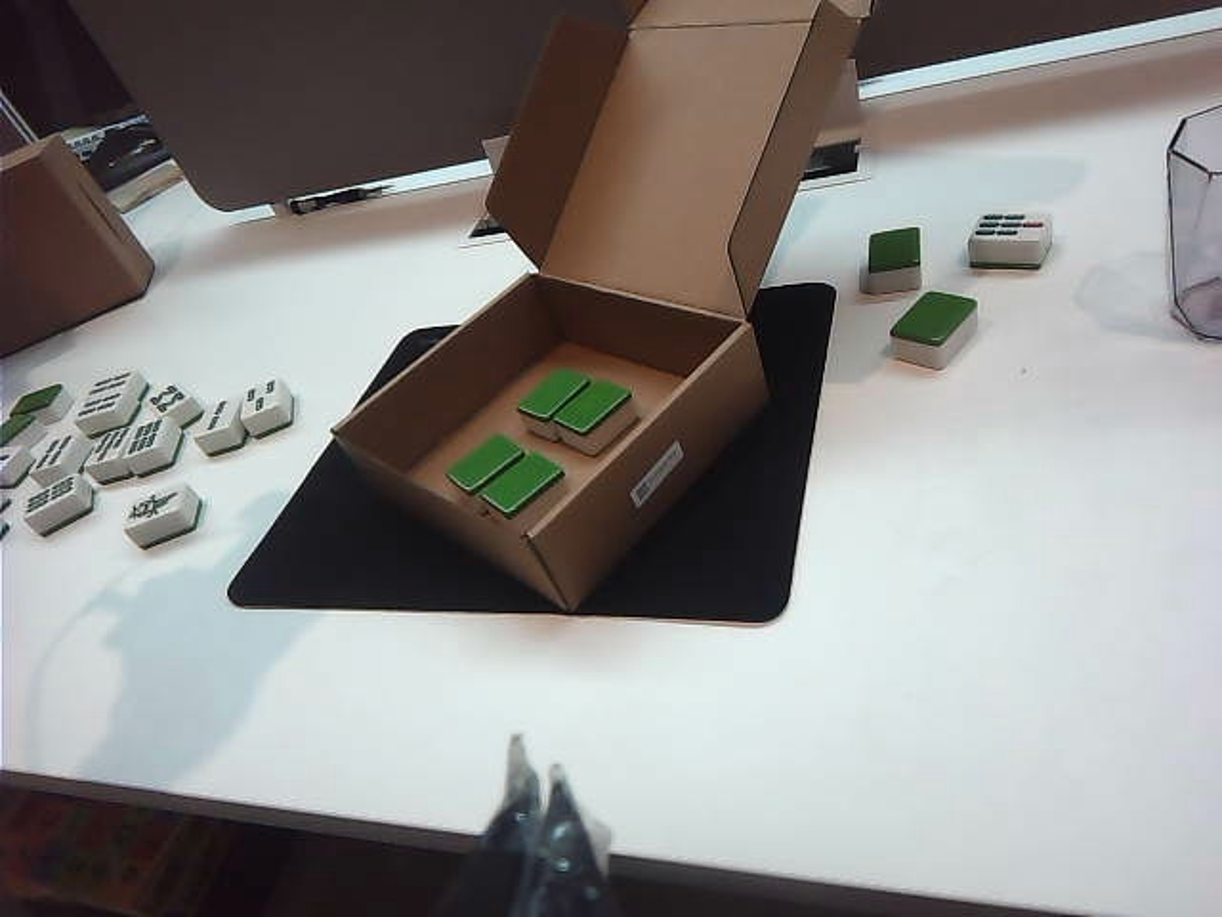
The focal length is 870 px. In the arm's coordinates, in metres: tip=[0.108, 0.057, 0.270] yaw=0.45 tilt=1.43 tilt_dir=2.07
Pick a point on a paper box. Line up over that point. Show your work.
Paper box: at (575, 518)
Where the gripper would land: below the picture
Gap right in the picture ≈ -0.085 m
Gap up in the picture ≈ 0.265 m
Picture right, in the arm's axes = (cos(yaw), sin(yaw)) = (cos(0.45), sin(0.45)) = (0.900, 0.435)
Picture up, in the arm's axes = (-sin(yaw), cos(yaw)) = (-0.435, 0.900)
Move = gap right × picture right + gap up × picture up = -0.085 × (0.900, 0.435) + 0.265 × (-0.435, 0.900) = (-0.192, 0.202) m
New position = tip + move = (0.108, 0.057) + (-0.192, 0.202) = (-0.084, 0.259) m
Length of the move = √((-0.192)² + 0.202²) = 0.279 m
Already lined up (within 0.02 m)? 0.279 ≥ 0.02, so no
